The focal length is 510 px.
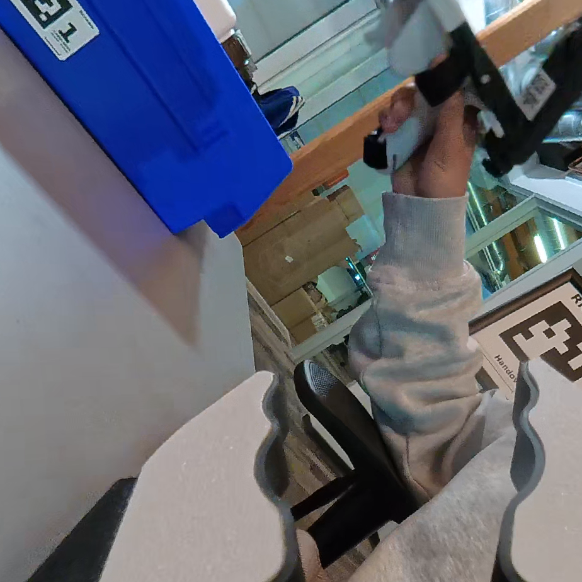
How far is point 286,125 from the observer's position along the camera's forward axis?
2205 mm

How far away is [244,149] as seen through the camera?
0.395 metres

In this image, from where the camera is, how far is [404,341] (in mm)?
442

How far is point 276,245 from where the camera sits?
474.3cm

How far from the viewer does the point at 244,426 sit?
0.341ft

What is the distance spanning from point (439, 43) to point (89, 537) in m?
0.389

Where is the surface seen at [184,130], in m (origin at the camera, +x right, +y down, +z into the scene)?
(-0.062, -0.099, 0.394)

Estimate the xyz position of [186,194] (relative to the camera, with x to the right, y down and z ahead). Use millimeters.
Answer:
(-67, -62, 410)

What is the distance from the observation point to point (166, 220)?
0.418 meters

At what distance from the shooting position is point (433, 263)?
0.430 meters

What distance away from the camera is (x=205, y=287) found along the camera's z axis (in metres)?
0.409

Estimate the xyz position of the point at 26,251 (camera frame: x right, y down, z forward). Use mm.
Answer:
(-93, -10, 222)

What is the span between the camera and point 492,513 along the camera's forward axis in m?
0.287
